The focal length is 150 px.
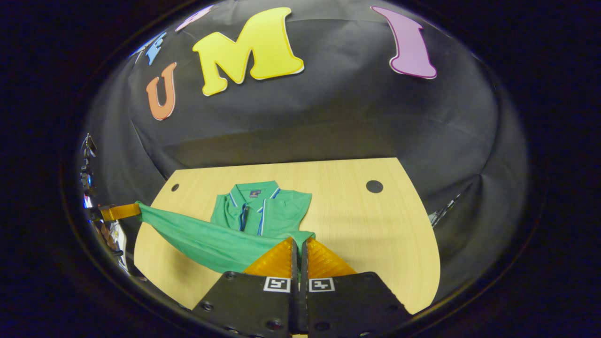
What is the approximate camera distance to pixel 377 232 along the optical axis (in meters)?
0.33

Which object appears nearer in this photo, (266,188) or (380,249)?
(380,249)

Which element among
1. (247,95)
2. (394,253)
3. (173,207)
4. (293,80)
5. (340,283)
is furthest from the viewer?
(173,207)

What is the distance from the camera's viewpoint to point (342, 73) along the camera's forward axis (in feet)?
0.92

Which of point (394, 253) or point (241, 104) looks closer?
point (394, 253)

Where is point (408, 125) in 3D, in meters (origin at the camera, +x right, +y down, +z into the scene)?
(0.348, -0.208, 0.357)

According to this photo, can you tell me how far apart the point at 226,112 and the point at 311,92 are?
11.12 inches

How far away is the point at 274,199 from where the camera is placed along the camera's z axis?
1.431 feet

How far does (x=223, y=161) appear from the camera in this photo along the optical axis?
62.5cm

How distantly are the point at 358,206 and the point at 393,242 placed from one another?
0.15 meters

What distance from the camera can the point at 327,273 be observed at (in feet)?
0.27

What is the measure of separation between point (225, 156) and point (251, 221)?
37.3 centimetres

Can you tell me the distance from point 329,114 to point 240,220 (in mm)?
412

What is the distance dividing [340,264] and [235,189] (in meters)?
0.47

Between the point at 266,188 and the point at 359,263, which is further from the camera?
the point at 266,188

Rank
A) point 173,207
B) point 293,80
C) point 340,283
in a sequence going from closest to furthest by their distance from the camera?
point 340,283
point 293,80
point 173,207

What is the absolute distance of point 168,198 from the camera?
544 millimetres

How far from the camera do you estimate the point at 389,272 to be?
0.781 feet

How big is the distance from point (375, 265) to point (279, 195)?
1.107 ft

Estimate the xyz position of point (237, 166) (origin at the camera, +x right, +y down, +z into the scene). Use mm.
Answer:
(-255, -83, 626)

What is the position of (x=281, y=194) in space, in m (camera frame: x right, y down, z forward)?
(-0.045, 0.034, 0.456)

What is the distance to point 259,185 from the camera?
0.49 metres

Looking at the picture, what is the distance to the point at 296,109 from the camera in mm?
392
